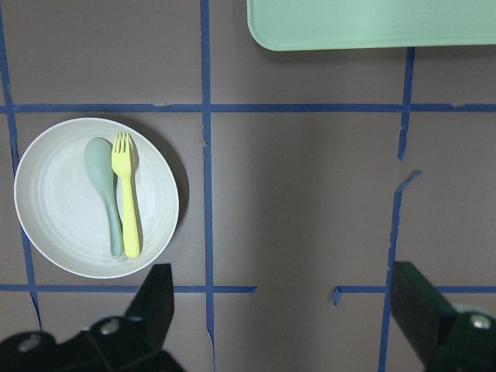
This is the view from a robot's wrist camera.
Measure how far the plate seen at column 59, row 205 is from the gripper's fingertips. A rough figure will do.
around 16 inches
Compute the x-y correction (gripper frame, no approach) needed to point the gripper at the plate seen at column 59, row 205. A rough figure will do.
left 10 inches / down 2 inches
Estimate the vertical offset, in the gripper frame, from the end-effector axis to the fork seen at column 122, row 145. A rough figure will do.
up 1 inch
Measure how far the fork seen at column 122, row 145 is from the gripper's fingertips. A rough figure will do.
around 13 inches
